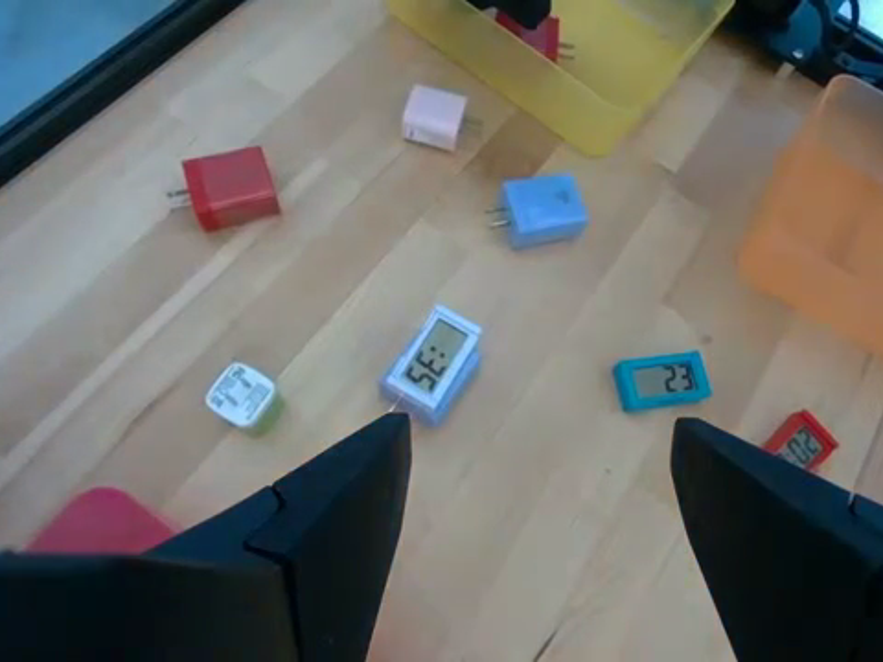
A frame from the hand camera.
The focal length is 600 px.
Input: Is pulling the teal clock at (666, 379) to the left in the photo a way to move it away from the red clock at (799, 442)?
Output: yes
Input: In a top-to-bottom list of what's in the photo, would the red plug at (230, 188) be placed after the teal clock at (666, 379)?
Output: no
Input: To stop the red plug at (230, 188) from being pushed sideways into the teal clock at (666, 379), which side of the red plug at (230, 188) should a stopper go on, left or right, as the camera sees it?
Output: right
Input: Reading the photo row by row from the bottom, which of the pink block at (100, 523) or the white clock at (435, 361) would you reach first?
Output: the pink block
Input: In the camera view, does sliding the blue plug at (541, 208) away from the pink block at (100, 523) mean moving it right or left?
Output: right
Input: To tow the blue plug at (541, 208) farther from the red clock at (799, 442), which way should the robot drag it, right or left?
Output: left
